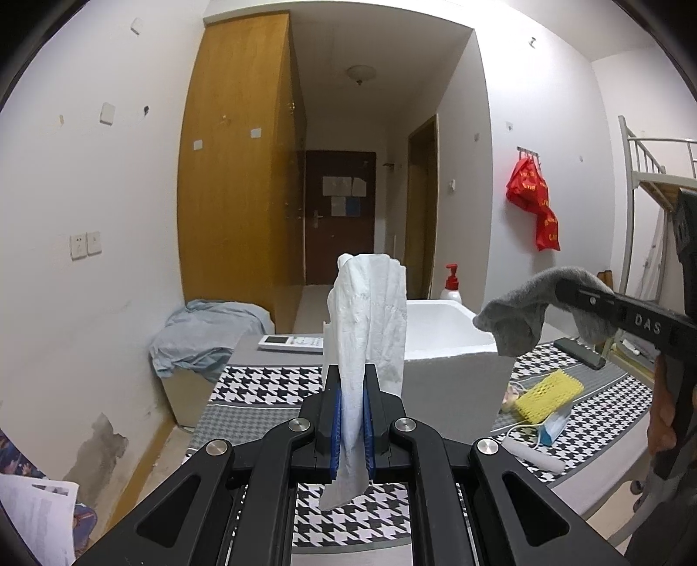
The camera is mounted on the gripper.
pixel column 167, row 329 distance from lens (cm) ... 114.4
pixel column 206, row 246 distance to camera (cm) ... 136.7
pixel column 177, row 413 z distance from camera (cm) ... 110.6
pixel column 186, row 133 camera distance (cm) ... 113.1
